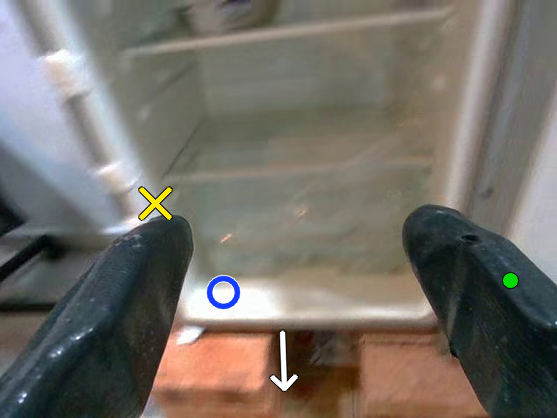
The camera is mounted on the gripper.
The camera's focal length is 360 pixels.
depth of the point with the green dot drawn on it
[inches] 2.5 inches
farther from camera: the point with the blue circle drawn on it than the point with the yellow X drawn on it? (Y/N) Y
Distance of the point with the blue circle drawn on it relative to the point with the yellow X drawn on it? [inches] 8.1 inches
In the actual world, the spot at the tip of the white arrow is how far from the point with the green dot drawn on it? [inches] 29.4 inches
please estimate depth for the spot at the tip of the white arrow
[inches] 28.4 inches
